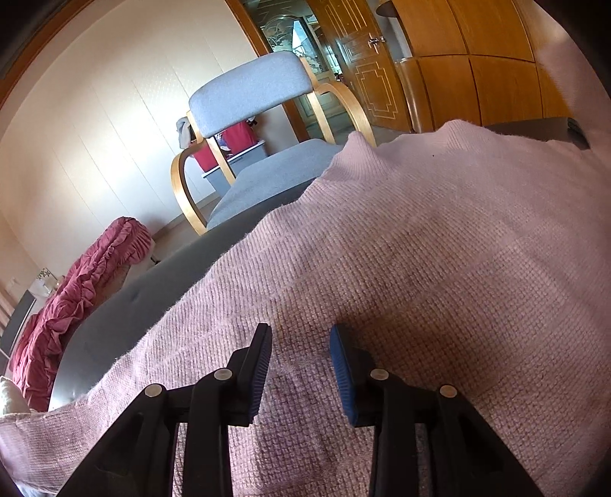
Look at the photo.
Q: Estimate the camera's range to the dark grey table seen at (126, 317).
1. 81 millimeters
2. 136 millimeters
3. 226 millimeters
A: 3. 226 millimeters
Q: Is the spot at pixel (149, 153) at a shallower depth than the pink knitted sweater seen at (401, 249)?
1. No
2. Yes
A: 1. No
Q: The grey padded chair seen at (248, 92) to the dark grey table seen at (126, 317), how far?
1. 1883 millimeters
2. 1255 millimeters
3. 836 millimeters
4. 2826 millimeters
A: 3. 836 millimeters
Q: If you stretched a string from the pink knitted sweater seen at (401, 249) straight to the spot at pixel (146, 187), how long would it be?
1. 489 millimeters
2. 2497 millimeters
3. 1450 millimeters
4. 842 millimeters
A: 2. 2497 millimeters
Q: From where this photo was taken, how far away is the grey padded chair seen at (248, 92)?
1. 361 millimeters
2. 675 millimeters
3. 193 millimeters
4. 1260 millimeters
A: 2. 675 millimeters
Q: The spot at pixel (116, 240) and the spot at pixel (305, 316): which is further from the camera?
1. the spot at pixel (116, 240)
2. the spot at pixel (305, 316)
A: 1. the spot at pixel (116, 240)
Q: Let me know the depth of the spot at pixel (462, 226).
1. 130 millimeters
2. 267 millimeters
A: 1. 130 millimeters
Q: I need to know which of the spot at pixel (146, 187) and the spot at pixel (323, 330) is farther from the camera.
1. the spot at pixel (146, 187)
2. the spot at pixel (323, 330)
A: 1. the spot at pixel (146, 187)
